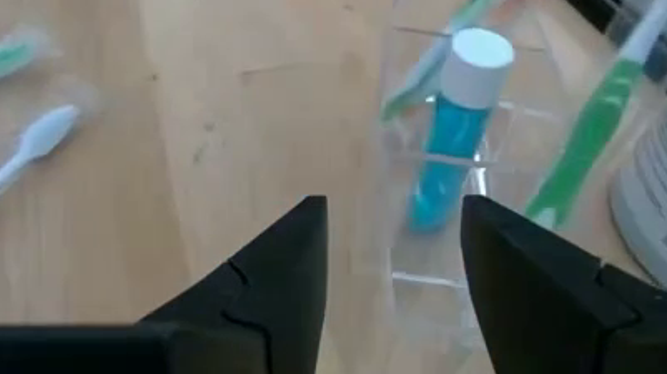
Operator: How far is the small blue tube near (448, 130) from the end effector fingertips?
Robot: The gap is 0.112 m.
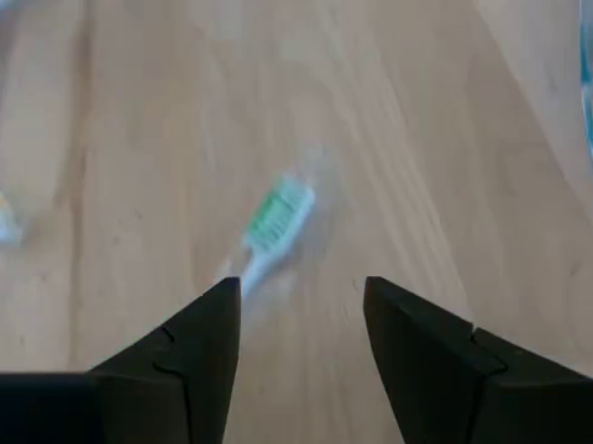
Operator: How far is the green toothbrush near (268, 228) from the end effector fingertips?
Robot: The gap is 0.040 m.
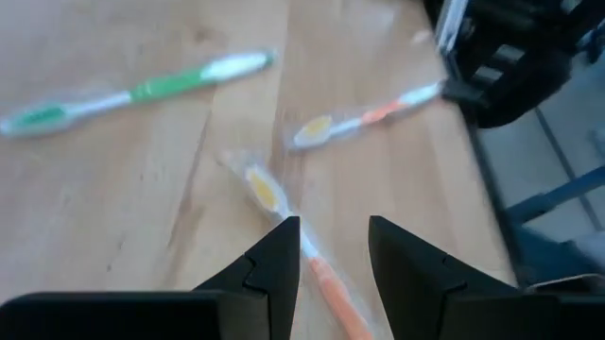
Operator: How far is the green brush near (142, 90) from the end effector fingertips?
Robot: The gap is 0.164 m.
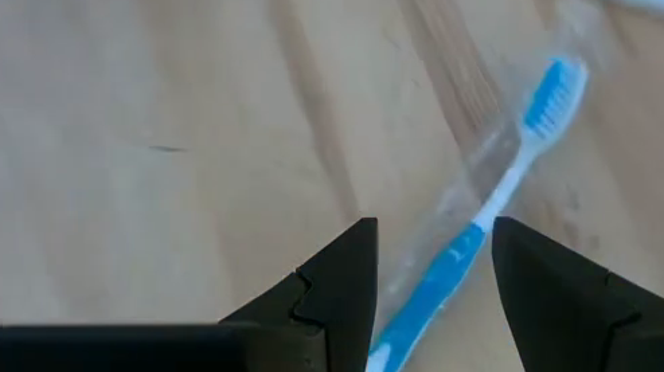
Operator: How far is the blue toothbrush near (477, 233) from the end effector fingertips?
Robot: The gap is 0.048 m.
